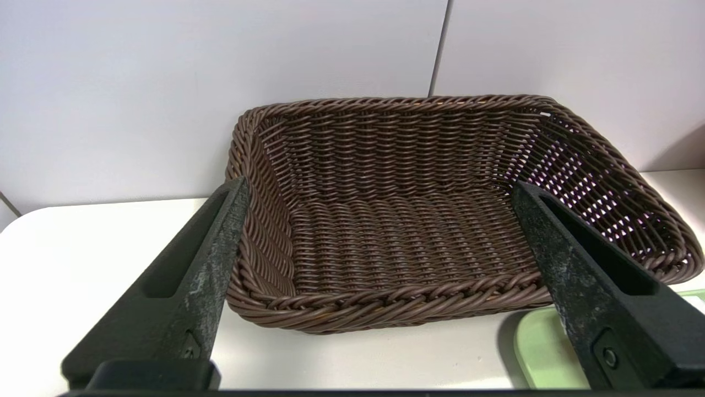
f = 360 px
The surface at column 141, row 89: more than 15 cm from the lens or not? yes
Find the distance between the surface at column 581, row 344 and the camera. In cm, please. roughly 8.4 cm
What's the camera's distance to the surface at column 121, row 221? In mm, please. roughly 345 mm
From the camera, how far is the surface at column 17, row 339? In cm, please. roughly 26.0 cm
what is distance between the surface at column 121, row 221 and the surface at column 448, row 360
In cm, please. roughly 32.3 cm
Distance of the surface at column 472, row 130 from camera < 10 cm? no
